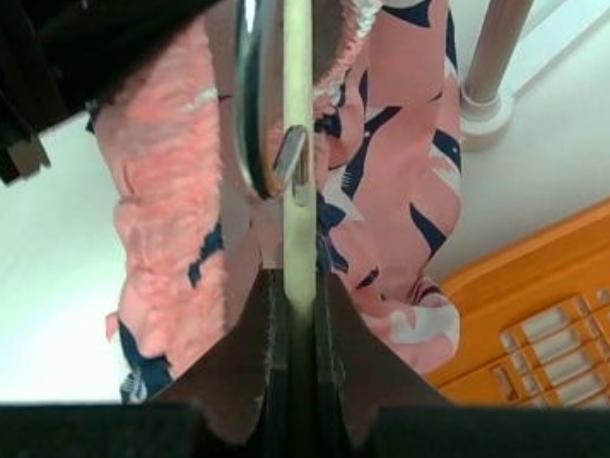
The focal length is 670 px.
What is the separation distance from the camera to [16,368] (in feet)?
1.612

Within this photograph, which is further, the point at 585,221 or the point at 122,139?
the point at 585,221

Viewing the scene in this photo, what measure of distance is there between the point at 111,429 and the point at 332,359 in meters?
0.062

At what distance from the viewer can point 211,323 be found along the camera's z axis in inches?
7.30

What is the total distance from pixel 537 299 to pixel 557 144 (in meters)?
0.128

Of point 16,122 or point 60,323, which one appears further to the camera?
point 60,323

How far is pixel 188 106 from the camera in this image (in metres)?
0.186

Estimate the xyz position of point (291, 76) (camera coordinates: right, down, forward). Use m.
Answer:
(-0.003, -0.031, 0.136)

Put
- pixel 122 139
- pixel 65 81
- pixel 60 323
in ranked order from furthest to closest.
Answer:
pixel 60 323, pixel 122 139, pixel 65 81

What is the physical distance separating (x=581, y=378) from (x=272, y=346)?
412mm

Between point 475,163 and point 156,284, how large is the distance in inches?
14.65

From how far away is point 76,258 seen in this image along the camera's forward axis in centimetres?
50.9

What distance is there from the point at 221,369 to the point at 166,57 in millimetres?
117

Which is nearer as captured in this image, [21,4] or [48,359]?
[21,4]

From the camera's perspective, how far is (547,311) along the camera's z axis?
1.517 ft

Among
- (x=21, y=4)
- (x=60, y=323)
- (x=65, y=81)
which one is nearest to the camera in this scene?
(x=21, y=4)

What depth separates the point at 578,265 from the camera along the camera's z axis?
1.540 ft

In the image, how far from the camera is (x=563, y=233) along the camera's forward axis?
33.1 cm

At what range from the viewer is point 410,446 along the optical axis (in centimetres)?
4.0

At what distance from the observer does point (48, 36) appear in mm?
151

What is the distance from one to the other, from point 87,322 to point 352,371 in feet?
1.449

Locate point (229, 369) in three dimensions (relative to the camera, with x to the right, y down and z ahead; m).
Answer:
(-0.010, 0.019, 0.091)

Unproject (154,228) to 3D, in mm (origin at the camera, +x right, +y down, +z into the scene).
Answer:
(-42, 0, 189)
